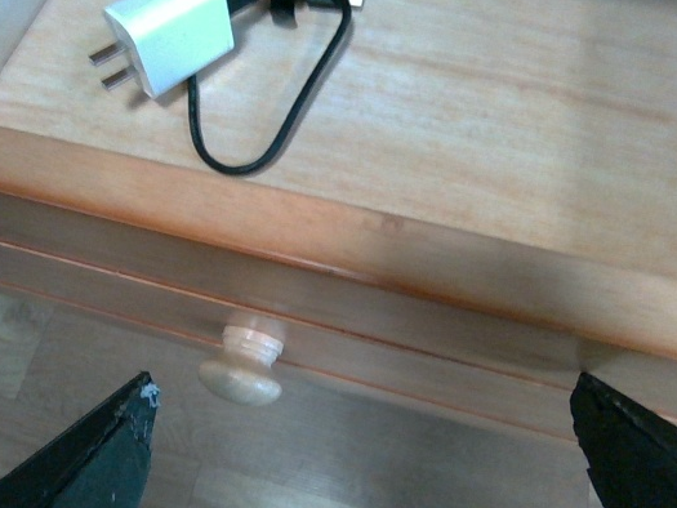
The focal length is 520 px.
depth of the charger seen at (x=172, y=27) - 8.0 inches
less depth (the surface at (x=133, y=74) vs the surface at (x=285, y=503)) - the surface at (x=133, y=74)
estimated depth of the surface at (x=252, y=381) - 5.6 inches
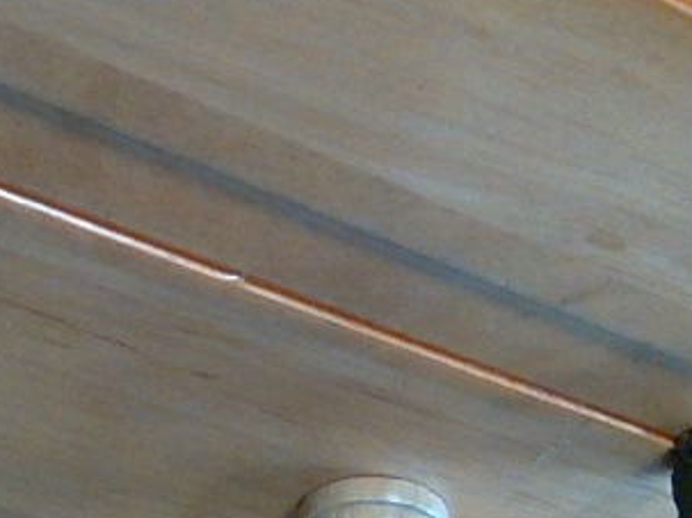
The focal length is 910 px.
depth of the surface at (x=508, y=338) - 3.7 inches
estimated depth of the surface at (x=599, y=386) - 3.9 inches
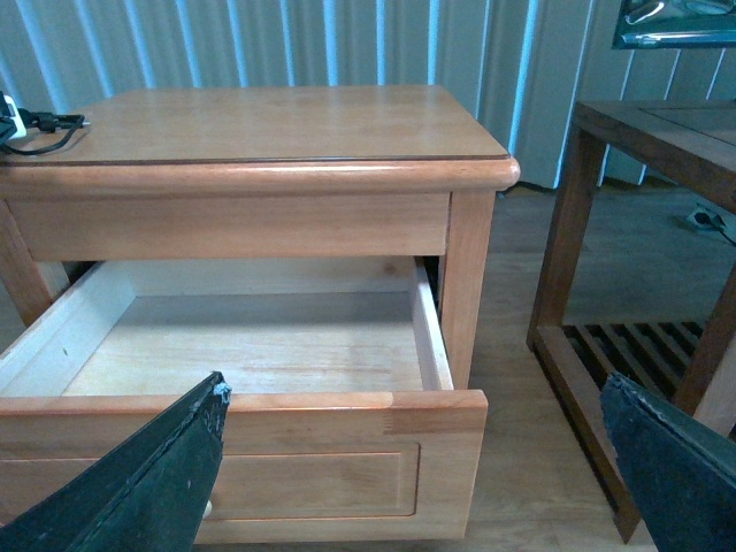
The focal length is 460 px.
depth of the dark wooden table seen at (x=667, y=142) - 19.4 inches
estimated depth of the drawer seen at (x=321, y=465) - 11.5 inches
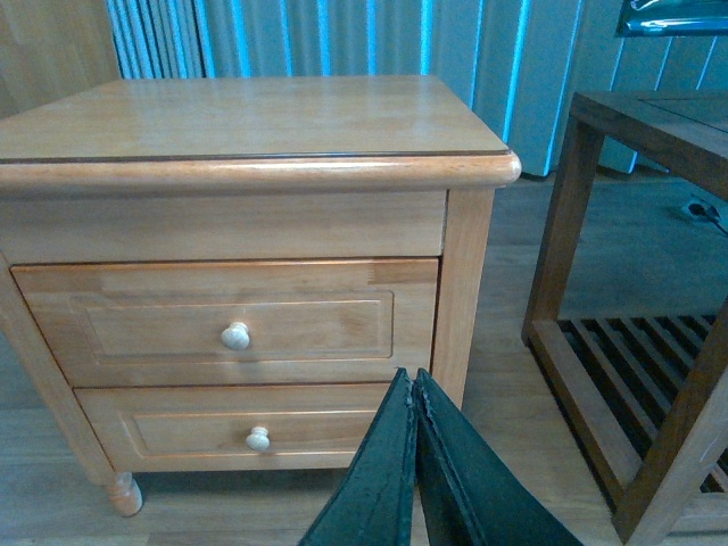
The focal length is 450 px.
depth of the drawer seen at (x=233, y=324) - 16.5 inches
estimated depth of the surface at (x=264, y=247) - 15.1 inches
